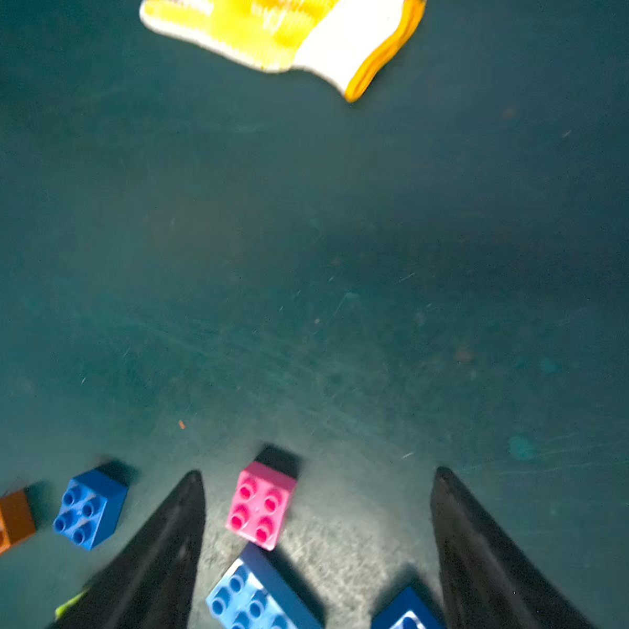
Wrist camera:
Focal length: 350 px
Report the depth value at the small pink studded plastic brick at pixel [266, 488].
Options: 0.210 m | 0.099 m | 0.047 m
0.210 m
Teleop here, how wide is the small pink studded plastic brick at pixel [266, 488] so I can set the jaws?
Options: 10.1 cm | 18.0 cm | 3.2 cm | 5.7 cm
3.2 cm
